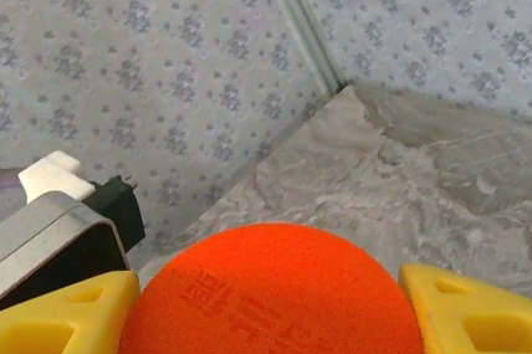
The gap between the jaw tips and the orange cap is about 16 mm.
